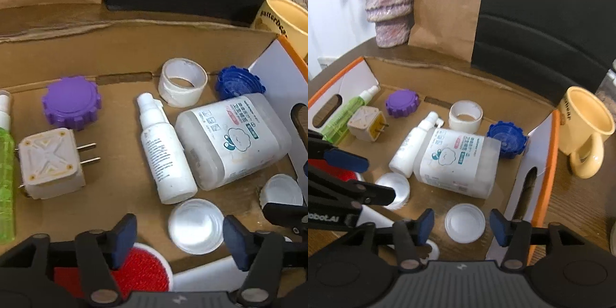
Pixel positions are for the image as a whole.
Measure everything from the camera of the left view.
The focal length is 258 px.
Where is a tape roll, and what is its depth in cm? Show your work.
Position in the image: (182, 81)
Edge pixels: (159, 77), (204, 90)
Size in the image = √((204 − 159)² + (90 − 77)²) = 47 px
Real size ≈ 4.4 cm
Distance = focal length × real size ÷ size in the image = 258 × 4.4 ÷ 47 = 24.2 cm
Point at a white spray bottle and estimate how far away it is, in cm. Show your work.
Position in the image: (163, 148)
Edge pixels: (144, 154), (179, 141)
Size in the image = √((179 − 144)² + (154 − 141)²) = 37 px
Real size ≈ 2.9 cm
Distance = focal length × real size ÷ size in the image = 258 × 2.9 ÷ 37 = 20.2 cm
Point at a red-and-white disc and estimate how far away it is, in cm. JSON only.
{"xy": [144, 267], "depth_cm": 14.8}
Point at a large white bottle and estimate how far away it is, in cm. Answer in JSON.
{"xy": [233, 141], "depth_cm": 19.2}
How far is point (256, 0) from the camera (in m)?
0.34
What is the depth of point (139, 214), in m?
0.19
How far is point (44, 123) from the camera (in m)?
0.21
